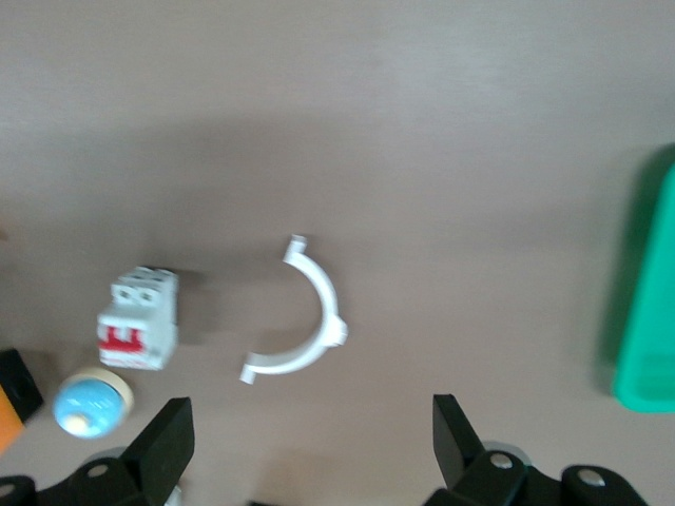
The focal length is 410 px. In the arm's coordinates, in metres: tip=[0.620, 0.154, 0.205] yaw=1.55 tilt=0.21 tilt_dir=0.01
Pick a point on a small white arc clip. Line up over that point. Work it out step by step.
Small white arc clip: pixel (331, 332)
Spot straight below the gripper: (323, 245)
Gap right in the picture ≈ 0.007 m
Gap up in the picture ≈ -0.081 m
Picture right, in the arm's axes = (cos(yaw), sin(yaw)) = (cos(1.55), sin(1.55)) = (0.021, 1.000)
Picture up, in the arm's axes = (-sin(yaw), cos(yaw)) = (-1.000, 0.021)
Move = gap right × picture right + gap up × picture up = 0.007 × (0.021, 1.000) + (-0.081) × (-1.000, 0.021) = (0.081, 0.005) m
Target = tip + move = (0.620, 0.154) + (0.081, 0.005) = (0.701, 0.159) m
Distance to move = √(0.081² + 0.005²) = 0.081 m
Lined up already (within 0.02 m)? 0.081 ≥ 0.02, so no
